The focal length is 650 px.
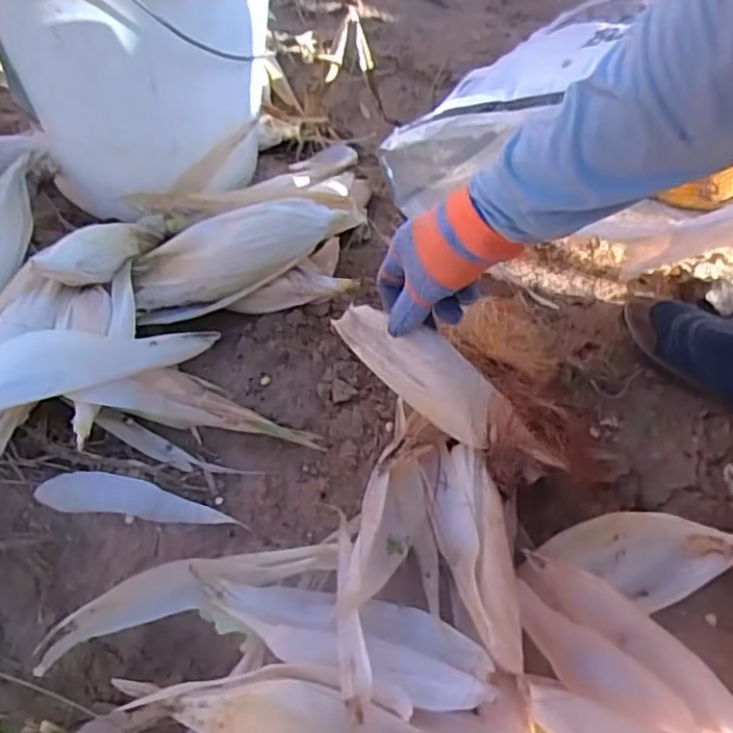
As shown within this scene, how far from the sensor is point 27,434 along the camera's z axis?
0.564 meters

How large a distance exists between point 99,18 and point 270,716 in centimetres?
53.6

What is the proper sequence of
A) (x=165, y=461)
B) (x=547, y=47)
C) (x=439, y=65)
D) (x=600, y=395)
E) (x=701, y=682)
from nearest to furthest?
(x=701, y=682)
(x=165, y=461)
(x=600, y=395)
(x=547, y=47)
(x=439, y=65)

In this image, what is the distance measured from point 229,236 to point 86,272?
131mm

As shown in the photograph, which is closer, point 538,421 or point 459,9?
point 538,421

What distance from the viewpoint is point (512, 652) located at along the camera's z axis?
0.463m

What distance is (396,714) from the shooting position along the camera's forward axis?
18.09 inches

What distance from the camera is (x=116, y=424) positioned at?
595 mm

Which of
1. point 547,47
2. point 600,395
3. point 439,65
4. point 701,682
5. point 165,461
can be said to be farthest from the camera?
point 439,65

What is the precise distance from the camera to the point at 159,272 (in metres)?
0.614

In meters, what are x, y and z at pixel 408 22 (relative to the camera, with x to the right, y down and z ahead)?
(0.068, -0.555, 1.050)

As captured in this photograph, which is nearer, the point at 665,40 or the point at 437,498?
the point at 665,40

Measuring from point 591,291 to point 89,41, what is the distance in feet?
1.774

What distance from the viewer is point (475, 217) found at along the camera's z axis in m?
0.403

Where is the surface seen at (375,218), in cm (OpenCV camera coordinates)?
(1.1, -18.1, 79.6)

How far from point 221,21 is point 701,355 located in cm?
52.3

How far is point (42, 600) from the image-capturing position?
539 millimetres

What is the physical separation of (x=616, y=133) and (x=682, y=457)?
0.365 m

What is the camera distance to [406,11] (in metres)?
1.069

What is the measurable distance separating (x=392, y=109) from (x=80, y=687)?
828 mm

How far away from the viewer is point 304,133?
879mm

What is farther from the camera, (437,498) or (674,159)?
(437,498)

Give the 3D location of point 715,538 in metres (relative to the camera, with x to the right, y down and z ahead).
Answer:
(0.288, 0.142, 0.537)
